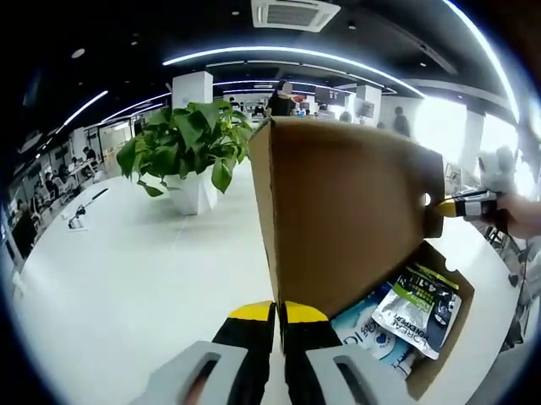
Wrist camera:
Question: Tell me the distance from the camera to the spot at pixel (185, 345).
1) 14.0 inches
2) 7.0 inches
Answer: 2

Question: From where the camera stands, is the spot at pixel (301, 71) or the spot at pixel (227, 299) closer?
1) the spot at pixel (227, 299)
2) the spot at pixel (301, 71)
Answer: 1

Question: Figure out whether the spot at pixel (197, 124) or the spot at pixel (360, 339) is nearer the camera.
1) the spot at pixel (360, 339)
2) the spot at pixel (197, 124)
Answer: 1

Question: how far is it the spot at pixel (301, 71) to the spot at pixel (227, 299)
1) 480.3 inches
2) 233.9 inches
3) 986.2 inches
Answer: 2

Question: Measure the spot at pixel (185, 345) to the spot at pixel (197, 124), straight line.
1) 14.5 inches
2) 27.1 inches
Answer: 1

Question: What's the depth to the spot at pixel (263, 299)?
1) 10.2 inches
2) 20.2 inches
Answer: 1

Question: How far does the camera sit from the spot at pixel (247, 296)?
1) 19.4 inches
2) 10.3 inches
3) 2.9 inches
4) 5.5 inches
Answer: 2

